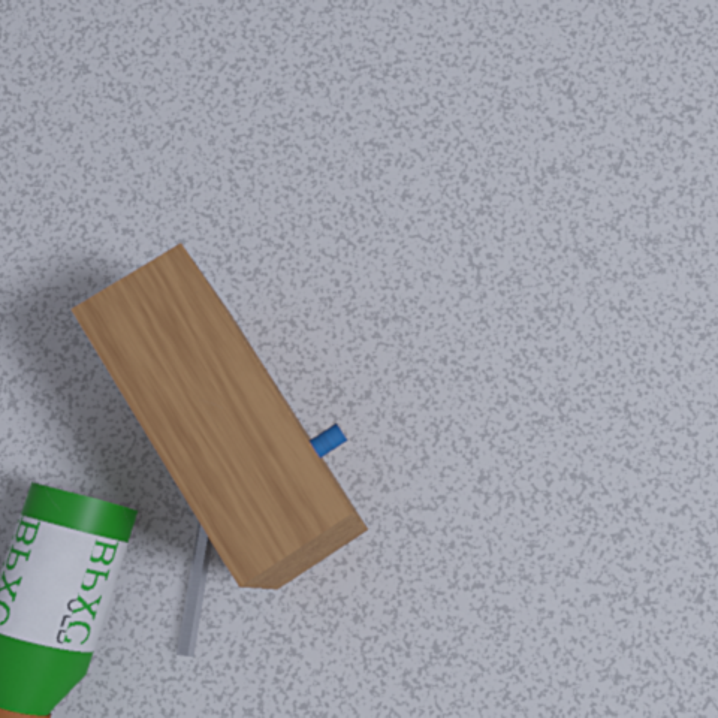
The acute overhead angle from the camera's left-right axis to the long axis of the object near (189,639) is 82°.
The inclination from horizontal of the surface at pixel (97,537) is 44°.
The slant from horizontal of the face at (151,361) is 0°.
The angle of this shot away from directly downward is 13°.
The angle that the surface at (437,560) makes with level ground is 0°.
